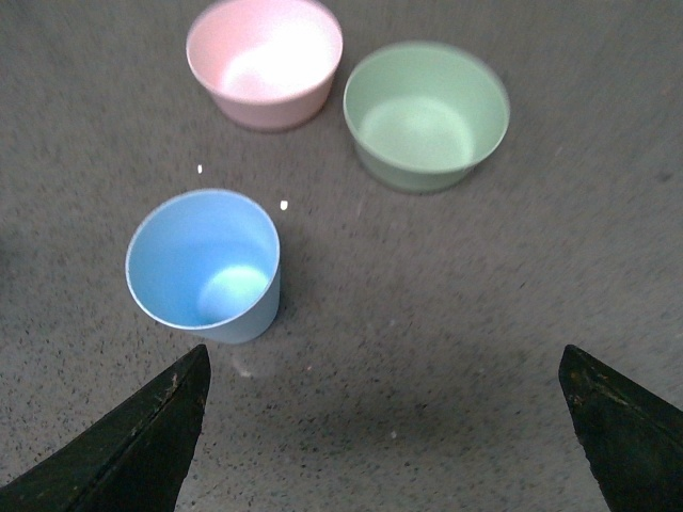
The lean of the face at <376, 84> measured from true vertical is 27°.
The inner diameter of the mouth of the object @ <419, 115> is 11.6 centimeters.
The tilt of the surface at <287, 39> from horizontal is 51°.
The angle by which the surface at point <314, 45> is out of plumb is 35°.
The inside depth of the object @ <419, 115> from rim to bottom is 4.2 centimeters.
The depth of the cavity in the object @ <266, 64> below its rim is 4.1 centimeters.
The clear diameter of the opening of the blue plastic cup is 7.1 centimeters.
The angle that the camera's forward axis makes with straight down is 25°.
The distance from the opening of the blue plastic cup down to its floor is 7.8 centimeters.
